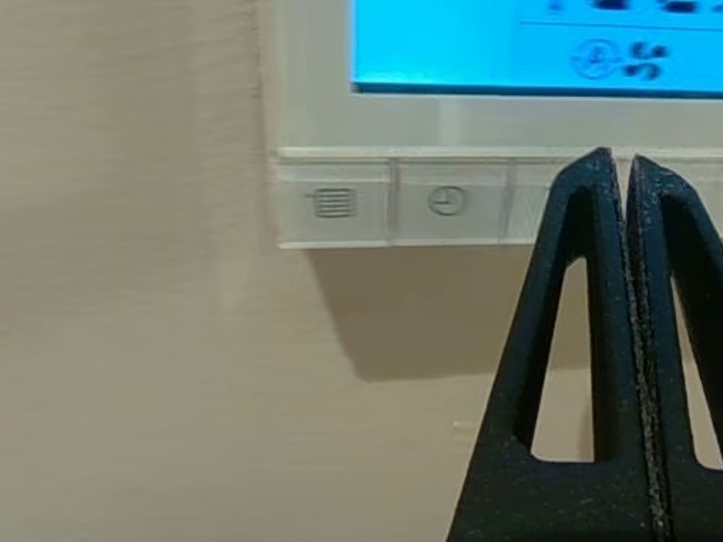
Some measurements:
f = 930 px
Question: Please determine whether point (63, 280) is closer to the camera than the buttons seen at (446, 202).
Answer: no

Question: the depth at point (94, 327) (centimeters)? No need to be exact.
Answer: about 16 cm

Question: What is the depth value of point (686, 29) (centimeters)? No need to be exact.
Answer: about 11 cm

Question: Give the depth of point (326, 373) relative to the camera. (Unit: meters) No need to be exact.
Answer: about 0.17 m

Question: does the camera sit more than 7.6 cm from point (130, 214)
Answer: yes

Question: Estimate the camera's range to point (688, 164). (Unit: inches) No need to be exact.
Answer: about 5 in

